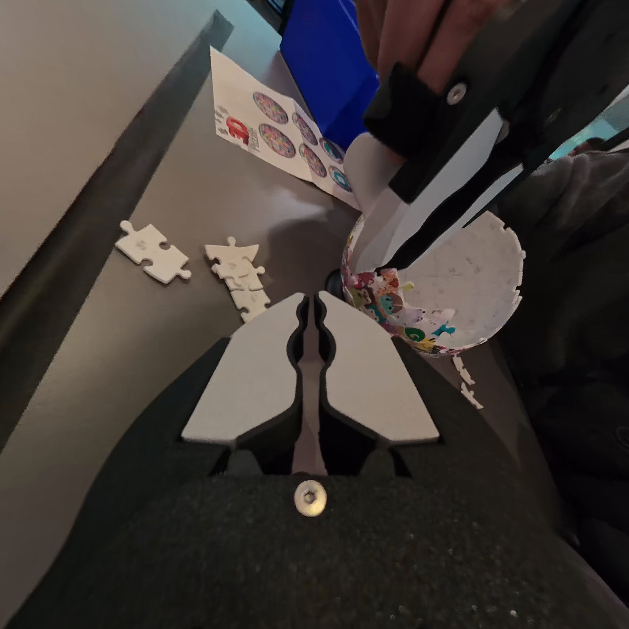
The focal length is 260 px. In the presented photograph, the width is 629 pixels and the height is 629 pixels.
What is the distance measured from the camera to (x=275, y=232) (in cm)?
22.4

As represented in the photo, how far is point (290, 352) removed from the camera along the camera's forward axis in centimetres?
9.0

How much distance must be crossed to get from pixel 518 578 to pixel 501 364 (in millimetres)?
508

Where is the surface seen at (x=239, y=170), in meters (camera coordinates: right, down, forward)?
(-0.065, -0.125, 0.229)

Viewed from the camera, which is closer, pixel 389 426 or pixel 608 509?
pixel 389 426

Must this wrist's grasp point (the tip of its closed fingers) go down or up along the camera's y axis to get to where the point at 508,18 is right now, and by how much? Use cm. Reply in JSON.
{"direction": "up", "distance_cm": 7.7}

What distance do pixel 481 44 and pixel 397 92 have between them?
26 millimetres

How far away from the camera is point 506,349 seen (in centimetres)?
48.2

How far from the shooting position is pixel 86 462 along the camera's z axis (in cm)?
10.0

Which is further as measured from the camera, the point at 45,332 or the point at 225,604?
the point at 45,332

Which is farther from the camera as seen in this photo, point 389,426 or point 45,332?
point 45,332

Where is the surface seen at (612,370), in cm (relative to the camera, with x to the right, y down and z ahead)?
(38.2, 7.2, 33.8)

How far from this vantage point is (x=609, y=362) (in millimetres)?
341

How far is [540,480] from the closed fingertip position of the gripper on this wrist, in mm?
430

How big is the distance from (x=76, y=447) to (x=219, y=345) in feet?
0.229

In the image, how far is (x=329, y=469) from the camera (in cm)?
16.2

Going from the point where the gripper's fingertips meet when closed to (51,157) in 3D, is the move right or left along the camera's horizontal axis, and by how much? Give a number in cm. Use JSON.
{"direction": "left", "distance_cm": 13.6}

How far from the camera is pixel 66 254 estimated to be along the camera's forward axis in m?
0.124

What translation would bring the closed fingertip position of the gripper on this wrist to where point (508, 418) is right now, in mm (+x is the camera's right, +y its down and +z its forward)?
(275, 157, 229)

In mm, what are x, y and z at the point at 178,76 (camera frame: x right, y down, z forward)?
(-119, -209, 231)

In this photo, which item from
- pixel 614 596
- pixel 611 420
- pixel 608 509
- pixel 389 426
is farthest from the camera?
pixel 611 420

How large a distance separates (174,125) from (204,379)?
0.220 metres

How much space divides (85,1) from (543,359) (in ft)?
2.128

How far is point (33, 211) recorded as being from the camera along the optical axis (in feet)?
0.401

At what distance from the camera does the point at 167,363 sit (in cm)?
13.1

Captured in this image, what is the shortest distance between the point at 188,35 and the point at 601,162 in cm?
51.0

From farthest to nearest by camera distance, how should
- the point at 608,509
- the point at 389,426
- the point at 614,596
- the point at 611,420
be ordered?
1. the point at 611,420
2. the point at 608,509
3. the point at 614,596
4. the point at 389,426
